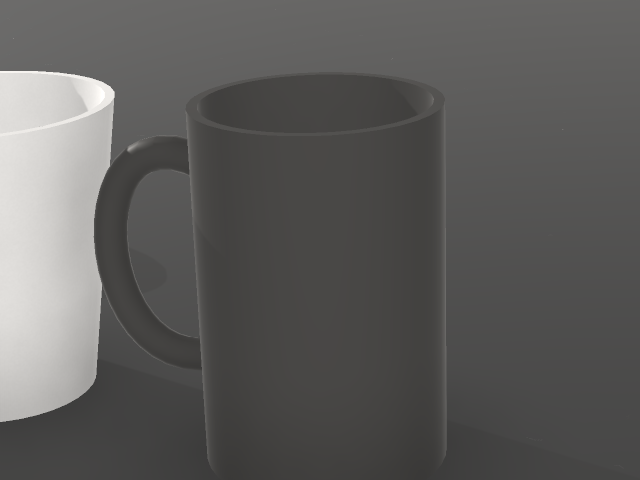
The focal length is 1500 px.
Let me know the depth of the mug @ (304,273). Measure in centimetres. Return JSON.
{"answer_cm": 38.2}
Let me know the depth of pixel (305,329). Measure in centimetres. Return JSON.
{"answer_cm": 38.7}
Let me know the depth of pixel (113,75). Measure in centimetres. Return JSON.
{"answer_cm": 90.2}
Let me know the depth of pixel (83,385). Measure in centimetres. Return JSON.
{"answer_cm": 47.5}
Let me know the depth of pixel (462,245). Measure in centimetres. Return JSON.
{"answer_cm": 59.7}
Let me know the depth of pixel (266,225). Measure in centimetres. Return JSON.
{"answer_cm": 38.0}
